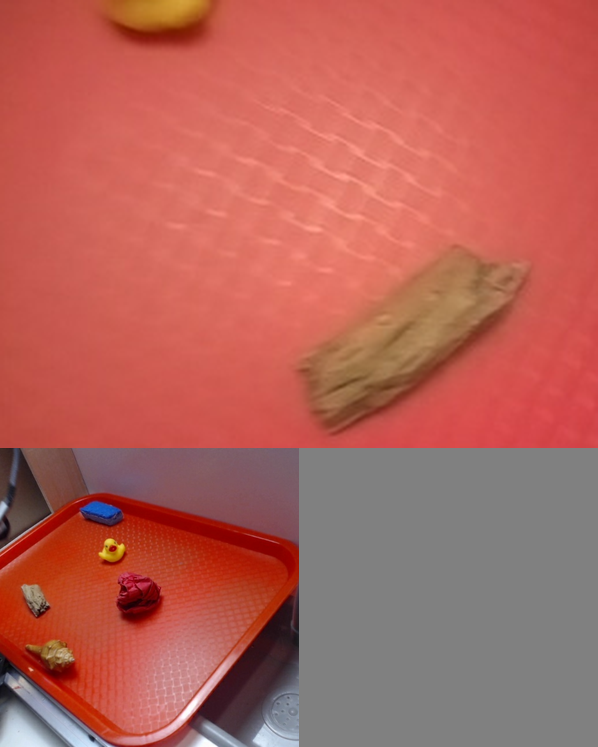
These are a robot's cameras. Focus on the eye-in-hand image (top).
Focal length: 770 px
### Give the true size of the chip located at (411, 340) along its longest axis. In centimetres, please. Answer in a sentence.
Physically, the chip located at (411, 340) is about 7.0 centimeters in length.

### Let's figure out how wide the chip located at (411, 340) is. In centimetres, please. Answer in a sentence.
The real width of the chip located at (411, 340) is roughly 2.5 centimeters.

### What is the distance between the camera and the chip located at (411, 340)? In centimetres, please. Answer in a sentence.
Judging by eye, the chip located at (411, 340) is 21.2 centimeters from the camera.

